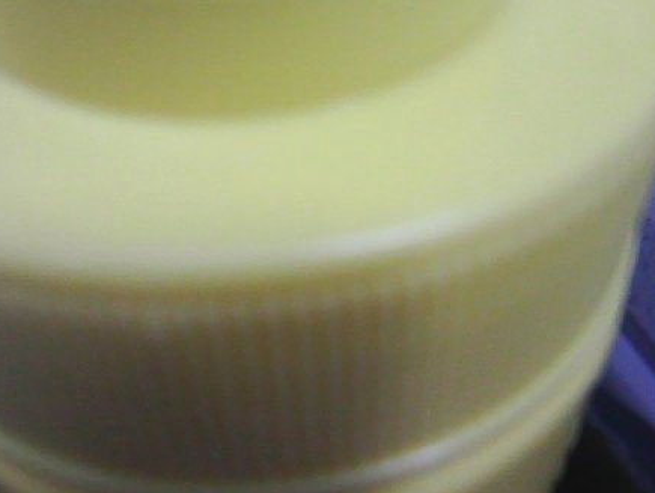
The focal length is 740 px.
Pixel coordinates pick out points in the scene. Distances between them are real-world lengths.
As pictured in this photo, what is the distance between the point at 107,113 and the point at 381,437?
0.150ft

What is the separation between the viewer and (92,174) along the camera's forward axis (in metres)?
0.064

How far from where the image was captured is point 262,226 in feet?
0.211

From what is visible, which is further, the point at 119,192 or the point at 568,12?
the point at 568,12

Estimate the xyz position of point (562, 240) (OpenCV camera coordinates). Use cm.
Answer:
(3.5, -0.1, 11.2)

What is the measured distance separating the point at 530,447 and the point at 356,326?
0.056 ft

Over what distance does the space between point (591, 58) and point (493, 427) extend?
8.9 centimetres

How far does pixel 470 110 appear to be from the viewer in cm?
8.1

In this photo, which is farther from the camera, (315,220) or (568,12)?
(568,12)

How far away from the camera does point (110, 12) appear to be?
7.4 cm

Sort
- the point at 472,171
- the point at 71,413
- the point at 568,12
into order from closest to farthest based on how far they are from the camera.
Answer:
the point at 71,413
the point at 472,171
the point at 568,12

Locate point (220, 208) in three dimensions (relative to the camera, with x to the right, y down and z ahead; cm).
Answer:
(-0.9, -0.3, 6.4)

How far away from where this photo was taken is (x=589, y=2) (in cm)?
14.2

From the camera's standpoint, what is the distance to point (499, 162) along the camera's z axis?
3.16 inches

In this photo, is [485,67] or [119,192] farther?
[485,67]

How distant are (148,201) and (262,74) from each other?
19 mm

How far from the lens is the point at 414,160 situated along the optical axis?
0.074 m

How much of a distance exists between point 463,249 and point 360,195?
11 mm

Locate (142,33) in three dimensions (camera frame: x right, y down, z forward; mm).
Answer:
(-19, -22, 74)

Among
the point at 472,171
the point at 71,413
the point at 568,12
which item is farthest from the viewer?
the point at 568,12

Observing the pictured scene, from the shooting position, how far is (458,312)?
0.224 ft

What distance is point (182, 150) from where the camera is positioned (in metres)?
0.067

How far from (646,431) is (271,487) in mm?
38
